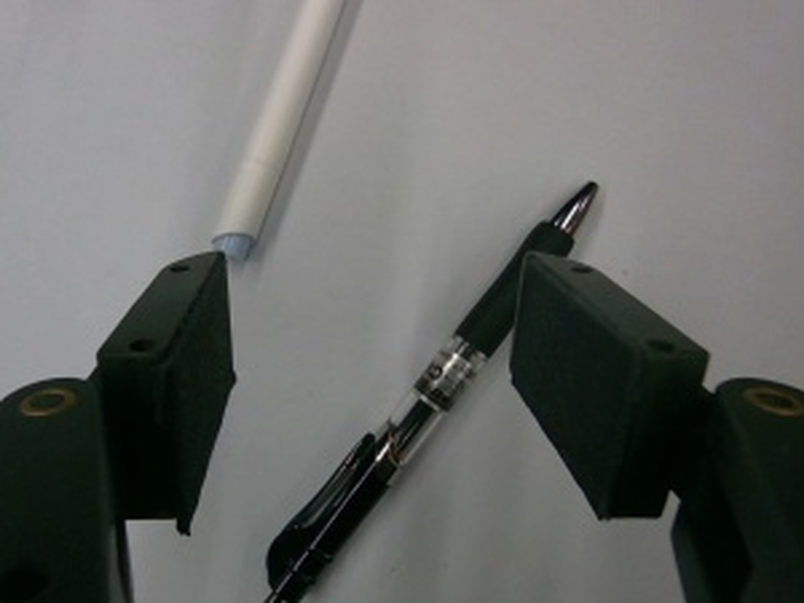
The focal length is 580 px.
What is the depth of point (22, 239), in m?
0.21
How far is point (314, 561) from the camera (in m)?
0.17
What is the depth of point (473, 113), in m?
0.17
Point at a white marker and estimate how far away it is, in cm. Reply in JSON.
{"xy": [282, 127], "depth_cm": 17.5}
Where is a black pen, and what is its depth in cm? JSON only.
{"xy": [406, 427], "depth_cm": 16.7}
